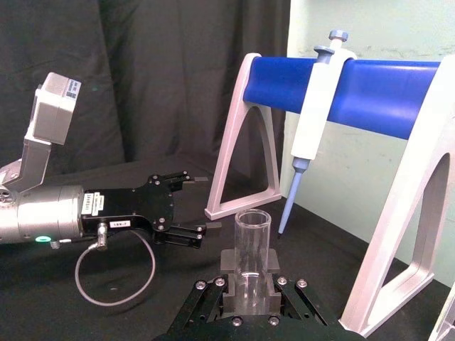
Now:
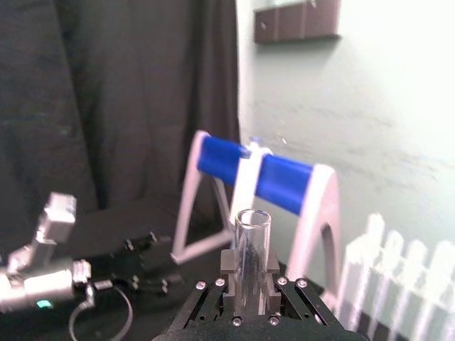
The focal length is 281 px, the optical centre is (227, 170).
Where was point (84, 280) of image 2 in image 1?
[95, 214]
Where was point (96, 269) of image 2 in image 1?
[112, 204]
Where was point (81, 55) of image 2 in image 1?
out of view
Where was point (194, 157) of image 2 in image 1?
[239, 88]
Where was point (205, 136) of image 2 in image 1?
[255, 57]
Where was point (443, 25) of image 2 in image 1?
out of view
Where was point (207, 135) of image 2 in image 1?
[257, 56]
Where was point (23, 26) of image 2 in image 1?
out of view
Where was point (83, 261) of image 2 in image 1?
[97, 194]
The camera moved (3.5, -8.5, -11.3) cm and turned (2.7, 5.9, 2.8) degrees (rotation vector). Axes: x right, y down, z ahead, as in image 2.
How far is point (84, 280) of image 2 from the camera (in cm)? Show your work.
Same point in image 1: (95, 214)
Lens distortion: small
Corrected for the turn = (95, 214) rotated by (-2.7, -5.9, -2.8) degrees = (59, 238)
Disparity in y = 238 - 280 = -42 px
Pixels from centre = 238 - 170 = 68 px
Depth = (focal length × move down - pixels from centre × move ahead) / disparity = (281 × (-8.5) - 68 × (-11.3)) / (-42) = (-2388.5 - (-768.4)) / (-42) = -1620.1 / (-42) = 38.6 cm
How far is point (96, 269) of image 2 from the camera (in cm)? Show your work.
Same point in image 1: (112, 204)
Lens distortion: small
Corrected for the turn = (112, 204) rotated by (-2.7, -5.9, -2.8) degrees = (78, 226)
Disparity in y = 226 - 269 = -43 px
Pixels from centre = 226 - 170 = 56 px
Depth = (focal length × move down - pixels from centre × move ahead) / disparity = (281 × (-8.5) - 56 × (-11.3)) / (-43) = (-2388.5 - (-632.8)) / (-43) = -1755.7 / (-43) = 40.8 cm
